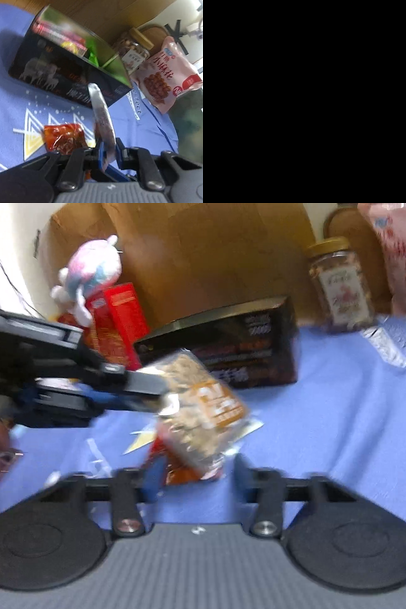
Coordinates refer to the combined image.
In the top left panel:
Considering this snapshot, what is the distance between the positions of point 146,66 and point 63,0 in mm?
366

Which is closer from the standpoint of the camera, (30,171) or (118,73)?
(30,171)

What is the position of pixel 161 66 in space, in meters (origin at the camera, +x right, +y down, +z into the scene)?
(0.210, -0.126, 0.484)

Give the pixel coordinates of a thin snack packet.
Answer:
(102, 121)

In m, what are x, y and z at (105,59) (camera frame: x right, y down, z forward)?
(0.010, -0.101, 0.344)

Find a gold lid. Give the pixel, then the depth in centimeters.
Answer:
(141, 39), 38.1 centimeters

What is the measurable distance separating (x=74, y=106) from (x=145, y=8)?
0.351 meters

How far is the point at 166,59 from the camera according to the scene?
47.3 cm

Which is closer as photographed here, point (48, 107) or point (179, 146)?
point (48, 107)

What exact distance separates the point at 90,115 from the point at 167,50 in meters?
0.385

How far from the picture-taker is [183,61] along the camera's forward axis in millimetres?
458

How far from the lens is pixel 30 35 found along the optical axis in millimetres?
148

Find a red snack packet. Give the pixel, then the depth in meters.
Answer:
(65, 137), 0.197 meters

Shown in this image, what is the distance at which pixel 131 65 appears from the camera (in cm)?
42.8

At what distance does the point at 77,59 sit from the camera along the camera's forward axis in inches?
7.49

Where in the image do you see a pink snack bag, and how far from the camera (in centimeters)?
(166, 74), 48.0 centimeters

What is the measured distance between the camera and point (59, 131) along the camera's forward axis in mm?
195

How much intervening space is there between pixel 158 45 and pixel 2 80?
502 mm

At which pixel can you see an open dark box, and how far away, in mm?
(60, 70), 198 mm

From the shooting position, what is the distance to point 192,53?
1.889 feet

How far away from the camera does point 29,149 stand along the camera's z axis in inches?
6.14

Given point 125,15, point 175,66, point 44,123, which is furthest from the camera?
point 175,66
